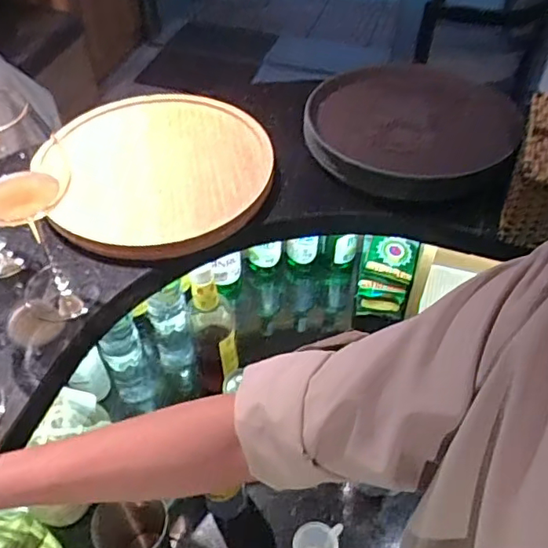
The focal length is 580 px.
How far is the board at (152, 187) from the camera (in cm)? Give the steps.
Edge pixels: (29, 169), (274, 169)
Actual span ≈ 30.1 cm
Span in the image = 274 - 29 = 245 px
Depth = focal length × actual span / span in the image = 580 × 30.1 / 245 = 71.3 cm
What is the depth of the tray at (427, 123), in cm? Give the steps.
Edge pixels: (303, 132), (524, 132)
Actual span ≈ 29.0 cm
Span in the image = 524 - 303 = 221 px
Depth = focal length × actual span / span in the image = 580 × 29.0 / 221 = 76.1 cm
